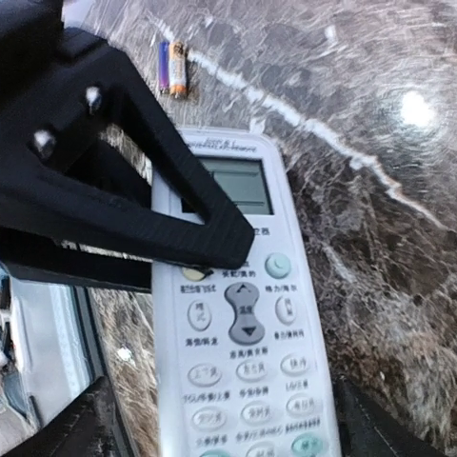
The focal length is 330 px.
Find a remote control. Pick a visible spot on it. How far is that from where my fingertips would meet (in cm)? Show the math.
Where the fingertips would meet: pixel (221, 394), depth ≈ 9.4 cm
Remote control: pixel (245, 390), depth ≈ 7.7 cm
Ahead = object depth - fingertip depth = 7.7 - 9.4 = -1.7 cm
Right of the fingertips ≈ 0.6 cm
Down from the fingertips ≈ -1.0 cm
Total distance = √(ahead² + right² + down²) = √((-1.7)² + 0.6² + (-1.0)²) = 2.1 cm
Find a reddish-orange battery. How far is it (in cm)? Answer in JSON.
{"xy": [177, 56], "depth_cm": 18.4}
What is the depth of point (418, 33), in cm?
8.7
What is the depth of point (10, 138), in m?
0.065
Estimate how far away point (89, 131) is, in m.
0.088
